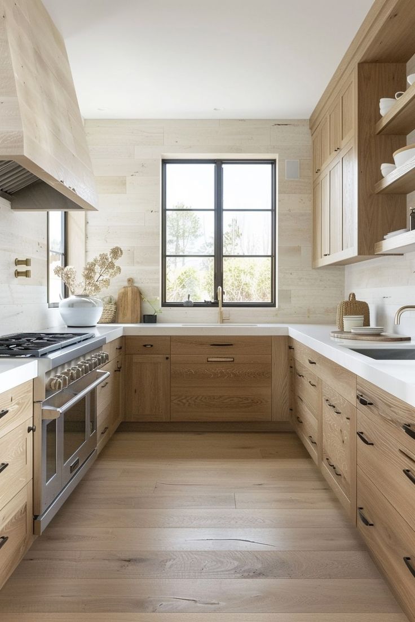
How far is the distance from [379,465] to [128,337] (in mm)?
2436

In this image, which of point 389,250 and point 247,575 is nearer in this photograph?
point 247,575

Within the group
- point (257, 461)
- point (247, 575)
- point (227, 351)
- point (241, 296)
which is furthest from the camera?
point (241, 296)

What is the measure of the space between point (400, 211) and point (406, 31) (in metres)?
1.01

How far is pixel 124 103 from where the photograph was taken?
3920 millimetres

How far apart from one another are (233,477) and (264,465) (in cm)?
30

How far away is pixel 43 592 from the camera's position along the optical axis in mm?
1722

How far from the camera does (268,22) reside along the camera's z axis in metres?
2.79

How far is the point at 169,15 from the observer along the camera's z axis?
2713mm

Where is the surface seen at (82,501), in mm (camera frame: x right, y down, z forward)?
(-685, 1047, 2473)

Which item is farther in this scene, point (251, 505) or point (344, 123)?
point (344, 123)

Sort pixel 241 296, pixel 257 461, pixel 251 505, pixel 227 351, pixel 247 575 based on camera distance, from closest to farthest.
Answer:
pixel 247 575 < pixel 251 505 < pixel 257 461 < pixel 227 351 < pixel 241 296

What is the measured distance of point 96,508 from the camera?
239 centimetres

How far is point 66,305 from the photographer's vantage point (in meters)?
3.44

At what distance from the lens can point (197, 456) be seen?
321 cm

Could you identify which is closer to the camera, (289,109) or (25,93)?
(25,93)

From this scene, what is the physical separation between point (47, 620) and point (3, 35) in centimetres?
227

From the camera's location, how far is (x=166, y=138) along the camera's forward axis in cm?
427

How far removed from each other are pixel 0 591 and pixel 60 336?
1.38 meters

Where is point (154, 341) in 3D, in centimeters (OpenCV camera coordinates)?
(-44, 25, 372)

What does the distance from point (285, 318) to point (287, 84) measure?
2.02 metres

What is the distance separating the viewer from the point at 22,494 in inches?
72.0

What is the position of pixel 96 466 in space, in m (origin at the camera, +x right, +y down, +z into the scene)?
(-0.74, 1.04, 2.99)
